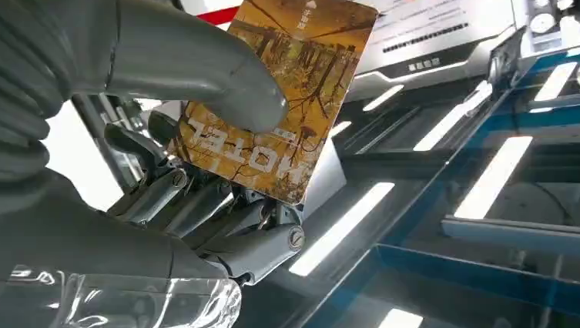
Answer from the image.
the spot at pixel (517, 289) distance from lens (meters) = 1.92
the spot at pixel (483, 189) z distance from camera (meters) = 2.71
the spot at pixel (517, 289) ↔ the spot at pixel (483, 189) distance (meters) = 0.97
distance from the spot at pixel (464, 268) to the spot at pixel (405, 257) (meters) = 0.40
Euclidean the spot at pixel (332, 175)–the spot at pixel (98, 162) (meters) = 2.50
